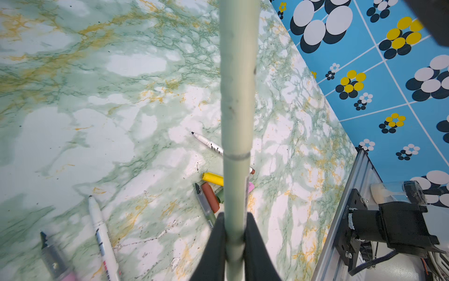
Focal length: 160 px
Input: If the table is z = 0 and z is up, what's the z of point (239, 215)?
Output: Its height is 17.2 centimeters.
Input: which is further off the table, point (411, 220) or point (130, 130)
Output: Point (411, 220) is higher.
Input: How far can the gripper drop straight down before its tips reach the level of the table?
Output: The tips are 14.8 centimeters up.
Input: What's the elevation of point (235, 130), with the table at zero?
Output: It's 19.4 centimeters up.
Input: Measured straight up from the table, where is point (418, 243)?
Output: Its height is 12.4 centimeters.
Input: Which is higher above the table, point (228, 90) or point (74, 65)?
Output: It's point (228, 90).
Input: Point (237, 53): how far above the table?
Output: Its height is 20.9 centimeters.
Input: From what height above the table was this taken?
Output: The camera is at 23.9 centimeters.
